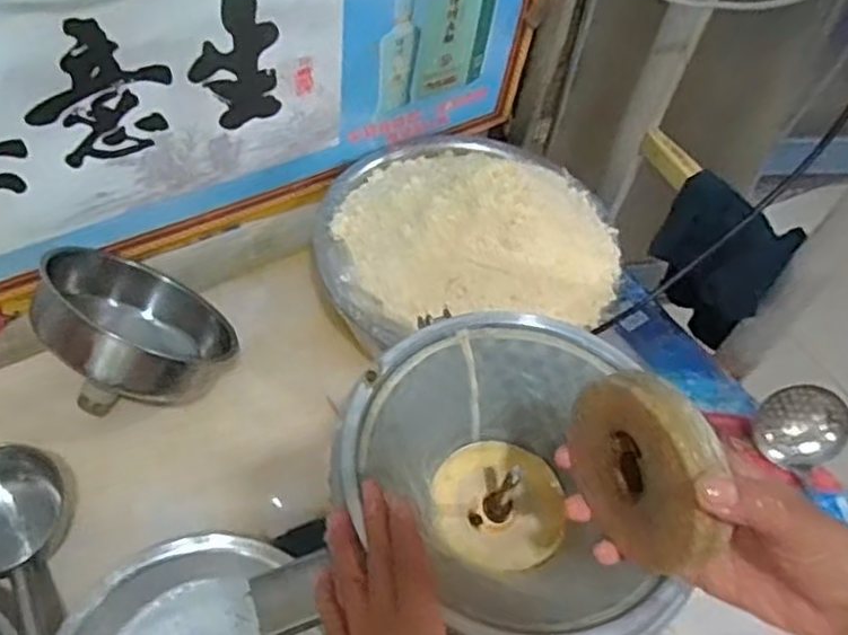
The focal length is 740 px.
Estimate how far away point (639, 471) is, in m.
0.37
